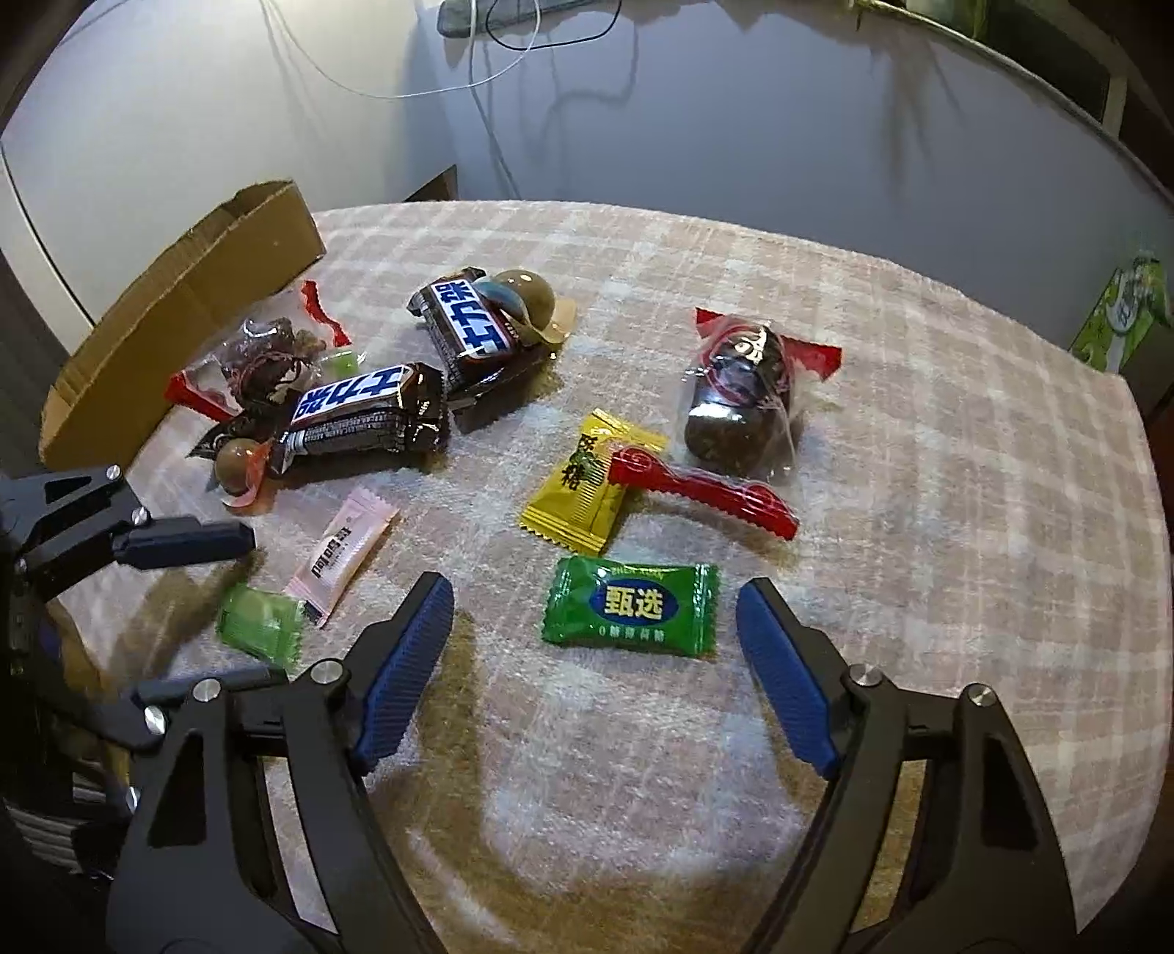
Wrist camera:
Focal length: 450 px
(1) Before I go further, how long is the small green pack at (601,601)? (Unit: centimeters) Answer in a sentence.
Solution: Taking its longest dimension, the small green pack at (601,601) measures about 4.5 cm.
(2) Between the small green pack at (601,601) and the round brown sweet at (234,455), which is further from where the shot was taken? Answer in a sentence.
Solution: Between the round brown sweet at (234,455) and the small green pack at (601,601), the object deeper in the scene is the round brown sweet.
(3) Estimate how far the round brown sweet at (234,455) lies from the small green pack at (601,601) in the physical scene. (Unit: centimeters) Answer in a sentence.
Solution: The vector from the small green pack at (601,601) to the round brown sweet at (234,455) has a length of 16.0 cm.
